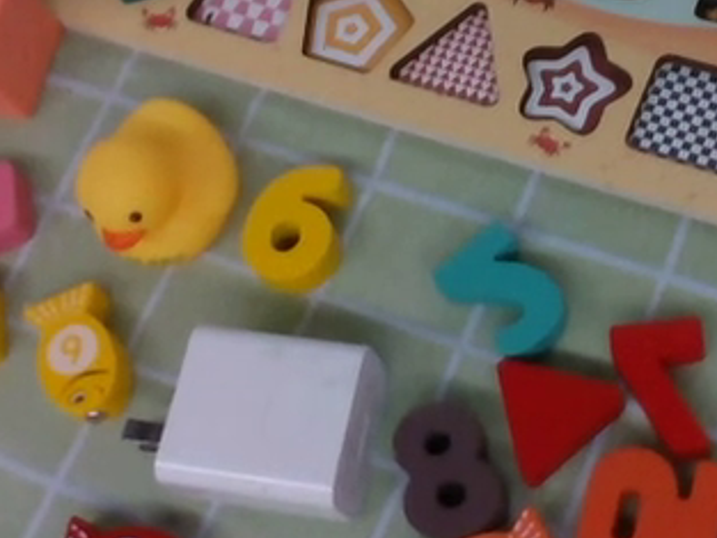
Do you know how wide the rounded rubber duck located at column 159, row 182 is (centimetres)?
The rounded rubber duck located at column 159, row 182 is roughly 5.0 centimetres across.
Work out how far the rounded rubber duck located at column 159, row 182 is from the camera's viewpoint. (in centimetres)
The rounded rubber duck located at column 159, row 182 is at a depth of 41.7 centimetres.
